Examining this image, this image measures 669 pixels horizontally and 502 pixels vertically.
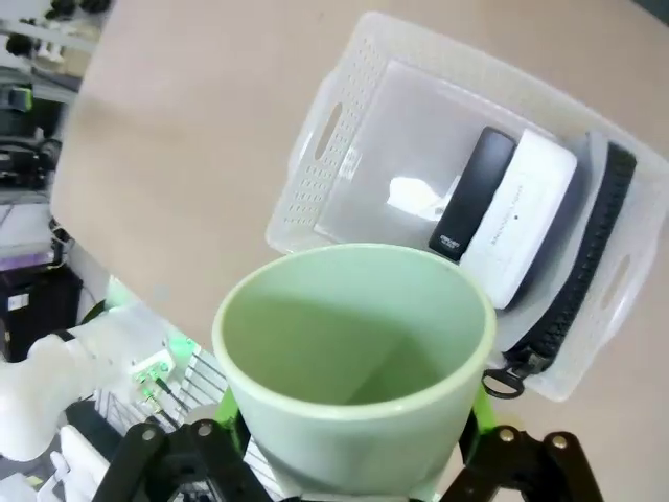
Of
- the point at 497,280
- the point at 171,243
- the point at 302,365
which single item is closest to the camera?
the point at 302,365

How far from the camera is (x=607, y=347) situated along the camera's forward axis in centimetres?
29.8

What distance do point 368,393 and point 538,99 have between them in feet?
0.832

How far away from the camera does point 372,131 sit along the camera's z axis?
34.7cm

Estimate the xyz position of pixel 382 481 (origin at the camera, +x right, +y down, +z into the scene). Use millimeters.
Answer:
(12, 58, 87)

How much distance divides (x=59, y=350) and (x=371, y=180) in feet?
1.629

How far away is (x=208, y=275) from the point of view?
1.412 ft

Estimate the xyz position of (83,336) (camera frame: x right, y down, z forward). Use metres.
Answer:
(-0.399, 0.121, 0.497)

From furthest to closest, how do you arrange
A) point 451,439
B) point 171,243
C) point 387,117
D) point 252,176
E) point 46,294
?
point 46,294, point 171,243, point 252,176, point 387,117, point 451,439

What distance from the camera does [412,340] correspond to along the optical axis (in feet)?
0.454

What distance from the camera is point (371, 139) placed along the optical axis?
349mm

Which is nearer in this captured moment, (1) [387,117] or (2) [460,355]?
(2) [460,355]

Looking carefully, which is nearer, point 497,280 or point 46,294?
point 497,280

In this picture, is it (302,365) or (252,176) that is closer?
(302,365)

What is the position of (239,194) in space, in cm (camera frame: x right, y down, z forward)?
(-10.5, -7.2, 40.3)

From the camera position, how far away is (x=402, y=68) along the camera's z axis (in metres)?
0.328

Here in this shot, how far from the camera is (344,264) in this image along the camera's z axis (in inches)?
5.35

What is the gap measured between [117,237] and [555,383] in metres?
0.549

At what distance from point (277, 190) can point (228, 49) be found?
0.610 feet

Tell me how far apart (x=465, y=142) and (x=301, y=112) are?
0.548 feet

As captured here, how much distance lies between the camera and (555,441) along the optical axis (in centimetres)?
8.4

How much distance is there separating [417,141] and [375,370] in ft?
0.814

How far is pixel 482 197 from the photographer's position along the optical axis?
275 millimetres
